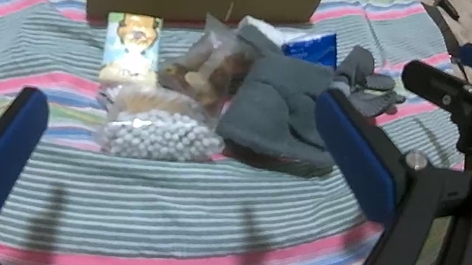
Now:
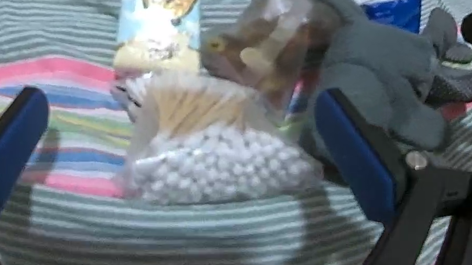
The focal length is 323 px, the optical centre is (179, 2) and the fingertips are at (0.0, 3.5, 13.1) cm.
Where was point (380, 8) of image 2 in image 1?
[294, 46]
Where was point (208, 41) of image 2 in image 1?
[164, 67]
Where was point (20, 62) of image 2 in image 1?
[32, 76]
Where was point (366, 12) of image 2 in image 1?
[283, 50]
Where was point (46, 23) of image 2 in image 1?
[52, 50]
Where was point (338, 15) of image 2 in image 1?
[255, 51]
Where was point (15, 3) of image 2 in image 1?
[29, 35]
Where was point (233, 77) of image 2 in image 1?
[178, 89]
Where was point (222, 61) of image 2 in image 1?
[173, 81]
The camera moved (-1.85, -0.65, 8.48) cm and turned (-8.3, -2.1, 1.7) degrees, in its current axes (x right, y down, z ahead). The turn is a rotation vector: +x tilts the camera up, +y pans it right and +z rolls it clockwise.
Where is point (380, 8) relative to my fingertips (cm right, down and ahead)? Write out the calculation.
In image 1: (294, 46)
Lens distortion: too large to triangulate
Depth by eye: about 17.7 cm
Right of the camera: about 12.8 cm
Down from the camera: about 0.4 cm
Offset = (right, down, depth) - fingertips = (12.8, 0.4, 17.7) - (0.0, 3.5, 13.1) = (12.8, -3.1, 4.6) cm
Would the fingertips close on that exact spot? no
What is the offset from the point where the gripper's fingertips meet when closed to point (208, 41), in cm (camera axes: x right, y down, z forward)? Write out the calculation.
In image 1: (164, 67)
Lens distortion: small
With the camera's turn undone = (164, 67) rotated by (8.3, 2.1, -1.7) degrees = (177, 20)
Shift in x = 177 - 208 = -31 px
Pixels from centre = 177 - 179 = -2 px
Depth = (focal length * move right - pixels from centre * move ahead) / shift = (323 * (-1.85) - (-2) * 8.48) / (-31) = (-597.55 - (-16.96)) / (-31) = -580.59 / (-31) = 18.7 cm
Right of the camera = (x - centre x) * depth / focal length = (208 - 179) * 18.7 / 323 = 1.7 cm
Down from the camera = (y - centre y) * depth / focal length = (41 - 2) * 18.7 / 323 = 2.3 cm
Offset = (right, down, depth) - fingertips = (1.7, 2.3, 18.7) - (0.0, 3.5, 13.1) = (1.7, -1.2, 5.6) cm
Would the fingertips close on that exact spot? no
